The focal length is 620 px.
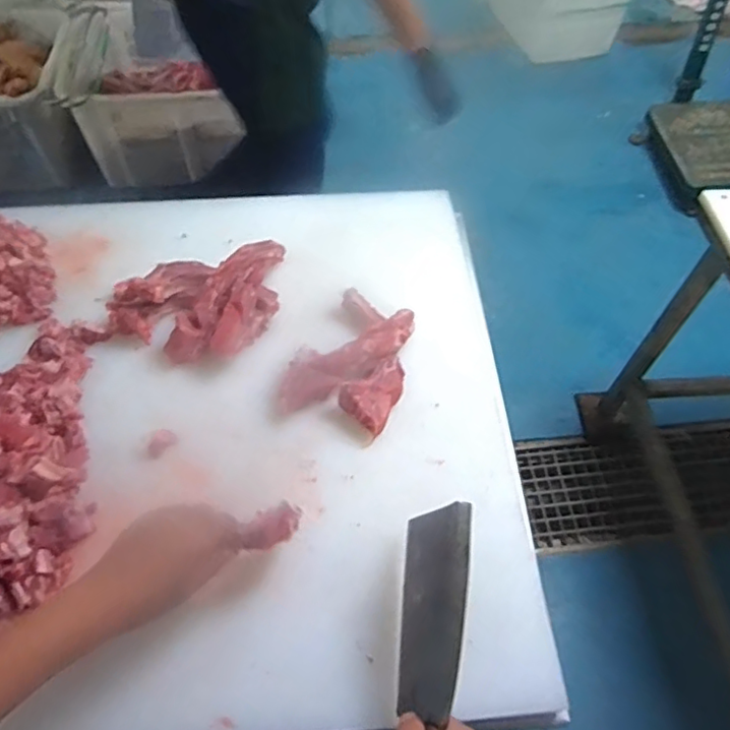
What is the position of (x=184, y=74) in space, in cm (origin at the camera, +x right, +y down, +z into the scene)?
(-51.2, -82.3, 175.8)

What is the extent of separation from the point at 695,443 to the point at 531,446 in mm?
453

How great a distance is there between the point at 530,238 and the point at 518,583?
5.518 feet

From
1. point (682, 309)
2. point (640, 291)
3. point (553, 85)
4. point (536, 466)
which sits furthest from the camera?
point (553, 85)

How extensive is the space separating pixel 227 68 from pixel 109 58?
807 millimetres

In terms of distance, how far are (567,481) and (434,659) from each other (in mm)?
1155

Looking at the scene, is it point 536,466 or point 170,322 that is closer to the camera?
point 170,322

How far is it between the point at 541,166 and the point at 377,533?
6.375 feet

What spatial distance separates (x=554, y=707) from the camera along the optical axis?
645mm

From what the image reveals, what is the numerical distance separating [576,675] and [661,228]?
1428 mm

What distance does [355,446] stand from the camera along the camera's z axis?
0.78m

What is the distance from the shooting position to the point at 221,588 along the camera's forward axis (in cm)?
68.2

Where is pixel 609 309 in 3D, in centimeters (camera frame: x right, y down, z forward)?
(73.6, -16.7, 186.7)

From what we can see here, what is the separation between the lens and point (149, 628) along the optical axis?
651 millimetres

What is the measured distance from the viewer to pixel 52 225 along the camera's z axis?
965 mm

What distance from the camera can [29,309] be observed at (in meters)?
0.87

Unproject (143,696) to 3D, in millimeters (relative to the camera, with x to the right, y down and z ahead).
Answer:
(-219, 328, 613)

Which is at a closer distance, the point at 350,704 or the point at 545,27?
the point at 350,704

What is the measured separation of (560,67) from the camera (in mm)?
2461

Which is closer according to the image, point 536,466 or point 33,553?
point 33,553

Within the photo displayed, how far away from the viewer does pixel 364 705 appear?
620 millimetres

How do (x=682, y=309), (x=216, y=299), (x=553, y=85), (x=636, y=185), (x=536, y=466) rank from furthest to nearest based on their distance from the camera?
(x=553, y=85) → (x=636, y=185) → (x=536, y=466) → (x=682, y=309) → (x=216, y=299)

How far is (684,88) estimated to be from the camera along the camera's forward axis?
7.265 ft
